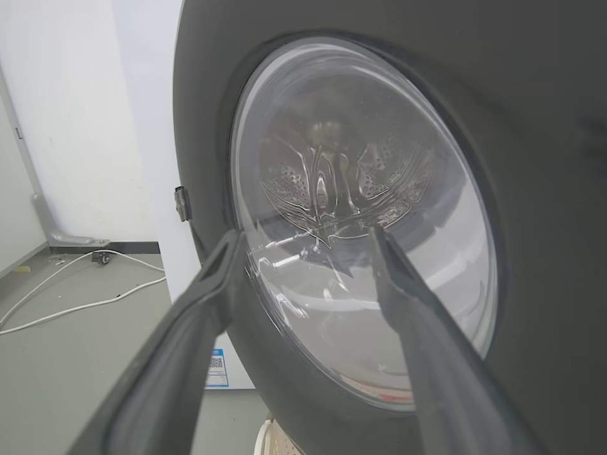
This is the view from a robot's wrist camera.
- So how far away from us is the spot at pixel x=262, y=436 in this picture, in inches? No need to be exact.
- Close to 17 in.
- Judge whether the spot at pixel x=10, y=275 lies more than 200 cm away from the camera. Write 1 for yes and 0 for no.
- 0
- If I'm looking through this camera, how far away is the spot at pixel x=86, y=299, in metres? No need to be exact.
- The camera is 0.97 m from the spot at pixel x=86, y=299.
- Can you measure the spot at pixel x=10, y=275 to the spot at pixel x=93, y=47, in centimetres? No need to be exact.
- About 83 cm, straight-line.
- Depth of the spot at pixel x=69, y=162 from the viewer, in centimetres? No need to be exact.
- The camera is 104 cm from the spot at pixel x=69, y=162.
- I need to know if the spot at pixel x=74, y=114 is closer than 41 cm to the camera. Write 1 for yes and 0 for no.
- 0
